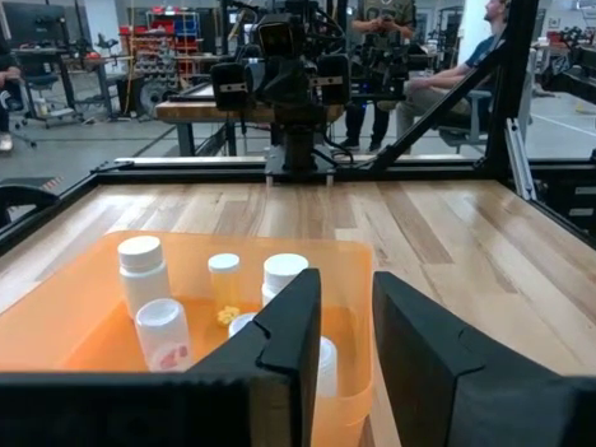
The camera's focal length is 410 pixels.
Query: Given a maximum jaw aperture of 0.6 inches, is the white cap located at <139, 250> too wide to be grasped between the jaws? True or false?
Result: true
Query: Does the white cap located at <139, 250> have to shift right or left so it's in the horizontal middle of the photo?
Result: right
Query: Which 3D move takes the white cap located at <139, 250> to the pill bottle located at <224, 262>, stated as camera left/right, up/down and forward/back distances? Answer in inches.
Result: right 3.0 inches, down 0.4 inches and back 0.1 inches
